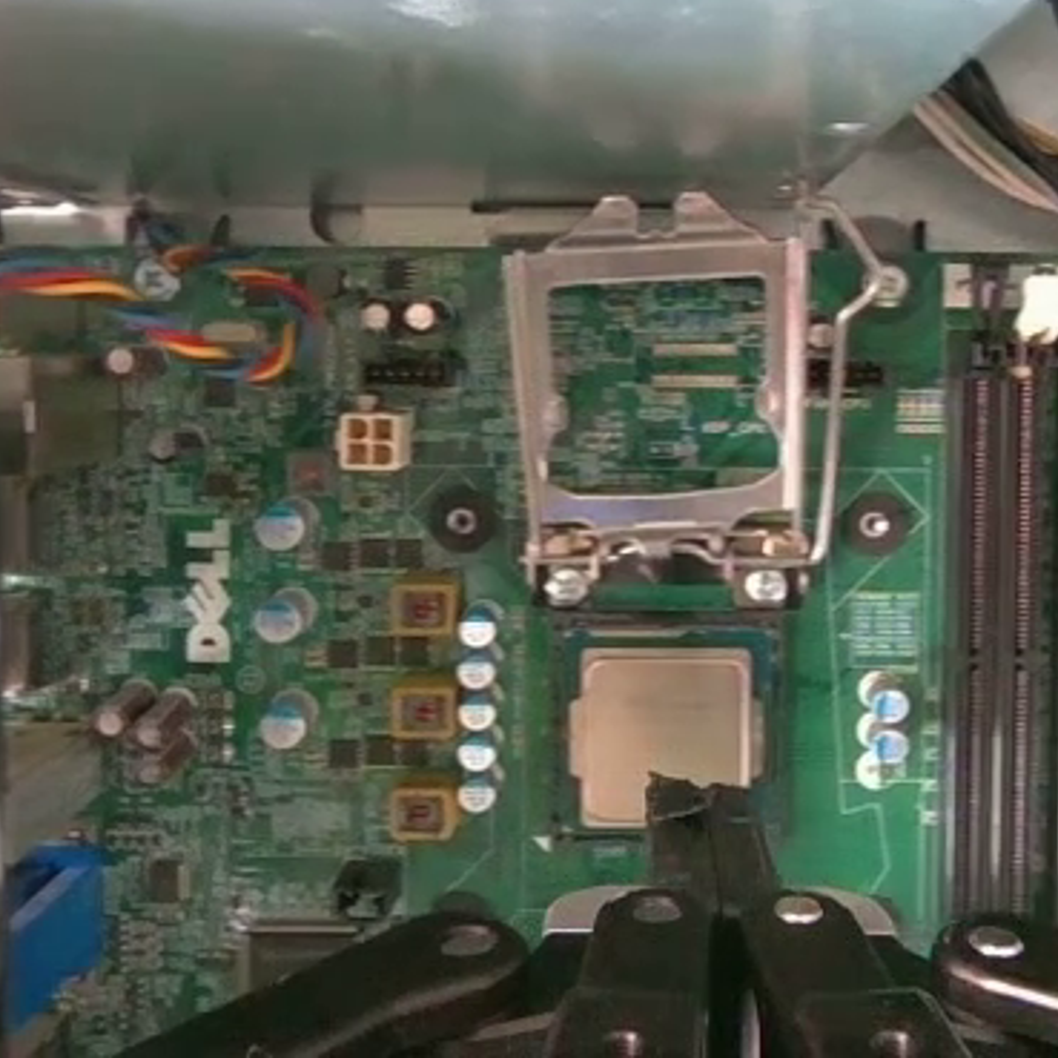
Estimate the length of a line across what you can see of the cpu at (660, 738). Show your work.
Real span ≈ 3.4 cm
Opposite edges: (572, 738), (764, 738)
Span in the image = 764 - 572 = 192 px
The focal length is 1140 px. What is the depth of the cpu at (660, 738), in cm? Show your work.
Distance from the camera = focal length · real span / span in the image = 1140 · 3.4 / 192 = 20.2 cm
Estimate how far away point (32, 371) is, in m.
0.18
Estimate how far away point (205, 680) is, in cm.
20.7
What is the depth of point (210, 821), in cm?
20.7
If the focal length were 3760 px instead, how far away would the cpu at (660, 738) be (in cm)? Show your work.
Distance from the camera = focal length · real span / span in the image = 3760 · 3.4 / 192 = 66.6 cm
